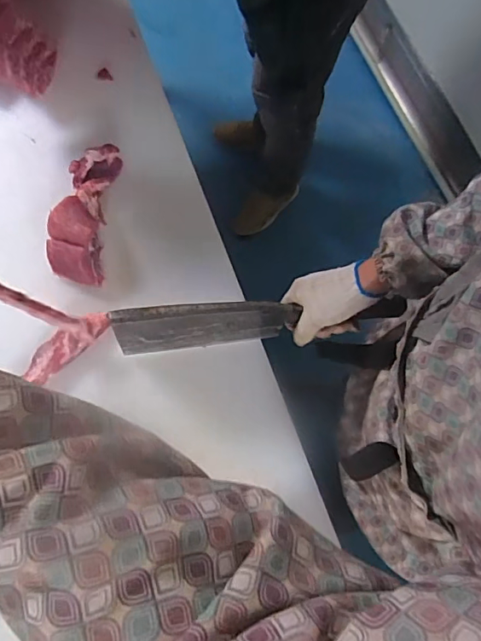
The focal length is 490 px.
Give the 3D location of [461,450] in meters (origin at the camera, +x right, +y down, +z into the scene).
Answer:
(0.155, 0.091, 0.344)

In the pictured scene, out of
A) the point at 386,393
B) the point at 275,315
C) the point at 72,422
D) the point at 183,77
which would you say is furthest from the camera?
the point at 183,77

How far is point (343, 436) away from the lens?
763mm

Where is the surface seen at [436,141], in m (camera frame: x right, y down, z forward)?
(0.666, -0.608, 1.677)

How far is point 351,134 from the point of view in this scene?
5.502 feet

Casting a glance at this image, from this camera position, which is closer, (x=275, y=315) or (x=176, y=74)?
(x=275, y=315)

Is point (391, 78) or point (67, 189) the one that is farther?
point (391, 78)

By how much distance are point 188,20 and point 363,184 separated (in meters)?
0.82

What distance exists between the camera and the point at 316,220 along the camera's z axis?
65.18 inches

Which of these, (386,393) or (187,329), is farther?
(187,329)

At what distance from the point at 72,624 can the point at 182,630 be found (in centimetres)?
5.1

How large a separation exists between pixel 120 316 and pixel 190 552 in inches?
14.73

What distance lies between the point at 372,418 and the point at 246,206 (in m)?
1.12

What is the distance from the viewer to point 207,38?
5.689ft

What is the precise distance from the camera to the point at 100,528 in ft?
0.80

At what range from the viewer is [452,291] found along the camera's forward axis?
0.46m

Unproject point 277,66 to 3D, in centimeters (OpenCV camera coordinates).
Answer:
(7.9, -53.9, 104.2)

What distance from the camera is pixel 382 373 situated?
1.983 feet

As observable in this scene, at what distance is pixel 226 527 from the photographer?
275 mm

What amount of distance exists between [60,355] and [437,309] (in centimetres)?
50.5

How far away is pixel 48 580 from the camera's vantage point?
235mm

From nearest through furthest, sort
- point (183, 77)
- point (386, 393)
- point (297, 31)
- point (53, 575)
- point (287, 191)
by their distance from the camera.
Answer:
point (53, 575)
point (386, 393)
point (297, 31)
point (287, 191)
point (183, 77)

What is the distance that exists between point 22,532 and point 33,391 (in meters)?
0.07
